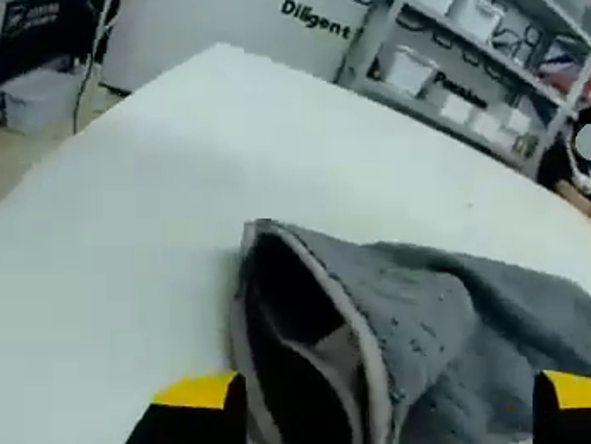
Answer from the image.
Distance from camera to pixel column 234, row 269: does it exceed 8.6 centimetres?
yes
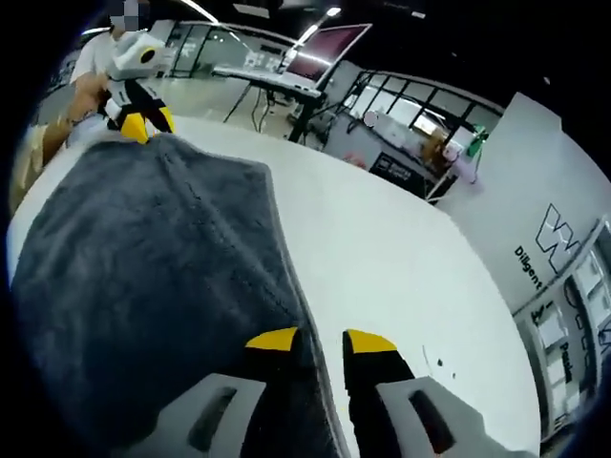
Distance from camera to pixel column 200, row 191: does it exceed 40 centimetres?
no
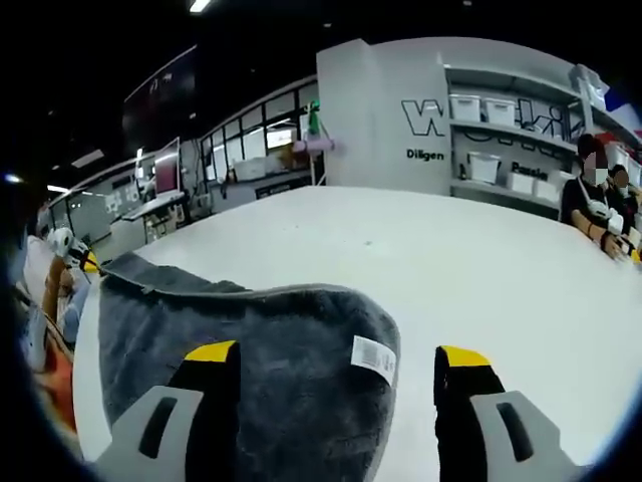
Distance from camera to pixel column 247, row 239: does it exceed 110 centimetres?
no
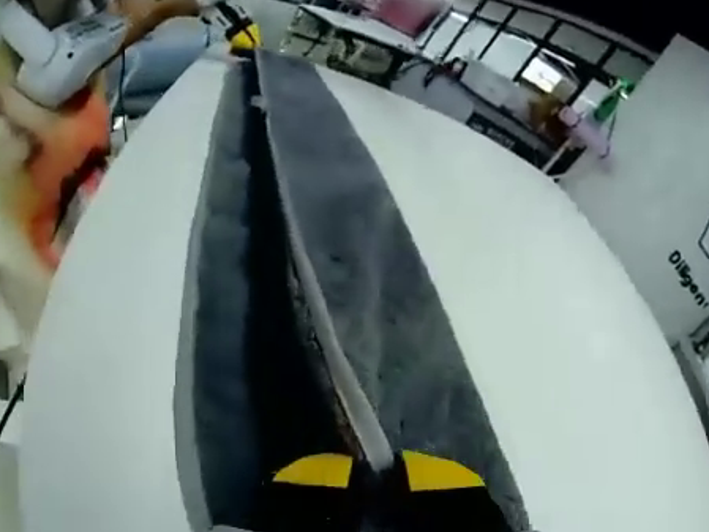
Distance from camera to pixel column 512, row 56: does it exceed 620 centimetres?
no
